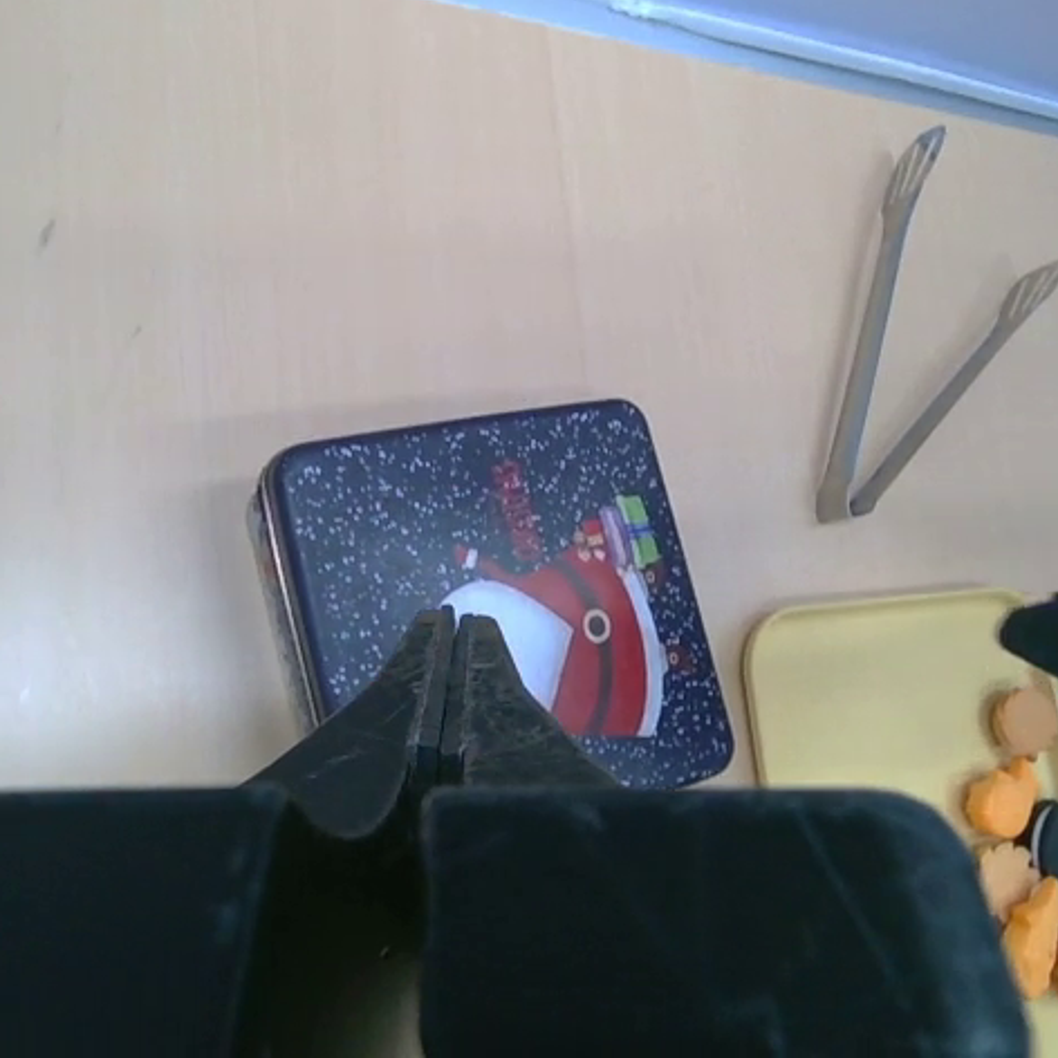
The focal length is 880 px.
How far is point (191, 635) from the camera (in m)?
0.359
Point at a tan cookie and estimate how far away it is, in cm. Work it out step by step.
Location: (1027, 716)
Edge pixels: (1025, 689), (1025, 756)
Apparent span = 756 - 689 = 67 px
Real span ≈ 3.8 cm
Distance from the camera = focal length × real span / apparent span = 880 × 3.8 / 67 = 49.9 cm
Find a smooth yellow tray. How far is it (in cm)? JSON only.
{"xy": [868, 693], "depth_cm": 48.2}
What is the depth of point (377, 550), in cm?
32.3
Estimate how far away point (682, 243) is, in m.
0.497
